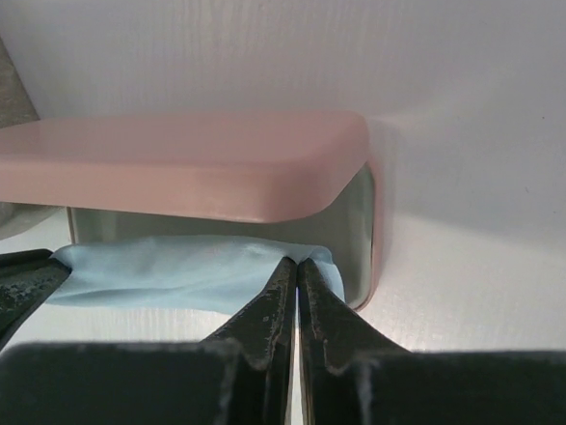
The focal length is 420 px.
Measured from the camera, point (354, 253) is 173mm away.
The distance between the lens and point (30, 312) is 184mm.
The estimated depth of point (186, 162) from the camera is 104mm.
The camera sees point (21, 271) at a depth of 174mm.
